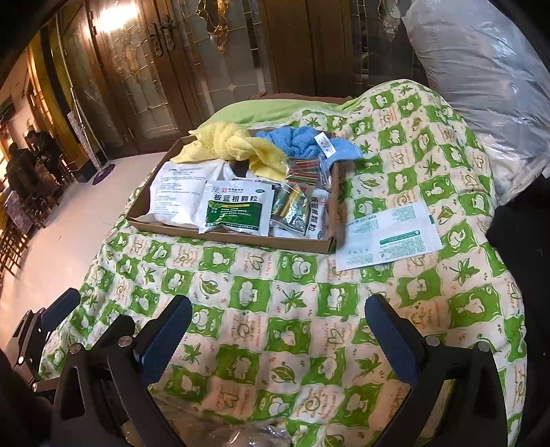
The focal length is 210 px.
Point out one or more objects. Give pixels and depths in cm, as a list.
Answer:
- yellow cloth (237, 143): 24.8 cm
- quilt (309, 309): 20.2 cm
- large white pouch (178, 191): 25.8 cm
- green-and-white sachet (237, 208): 23.8 cm
- blue towel (299, 139): 27.6 cm
- shallow cardboard tray (226, 237): 24.6 cm

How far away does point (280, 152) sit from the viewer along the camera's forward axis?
270 mm

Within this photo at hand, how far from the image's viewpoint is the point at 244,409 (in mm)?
149

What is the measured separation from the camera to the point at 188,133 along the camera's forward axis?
130.9 cm

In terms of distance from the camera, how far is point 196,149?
27.6 cm

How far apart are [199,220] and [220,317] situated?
114 millimetres

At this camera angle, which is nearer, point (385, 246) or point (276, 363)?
point (276, 363)

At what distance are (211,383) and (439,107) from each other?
456 millimetres

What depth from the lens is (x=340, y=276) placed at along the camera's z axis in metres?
0.21

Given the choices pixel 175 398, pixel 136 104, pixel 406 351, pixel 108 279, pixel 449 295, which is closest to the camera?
pixel 406 351

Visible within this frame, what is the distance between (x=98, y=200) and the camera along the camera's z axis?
129.9 centimetres

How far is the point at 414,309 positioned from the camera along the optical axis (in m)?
0.14

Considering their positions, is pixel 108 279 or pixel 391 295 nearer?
pixel 391 295

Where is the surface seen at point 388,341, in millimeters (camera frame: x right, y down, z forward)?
(48, 46, 76)

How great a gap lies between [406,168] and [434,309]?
0.19 meters

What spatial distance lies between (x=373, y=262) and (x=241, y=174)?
0.21 m

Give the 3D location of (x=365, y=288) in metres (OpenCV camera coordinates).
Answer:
(0.087, 0.054, 0.198)

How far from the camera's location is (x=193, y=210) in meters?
0.25
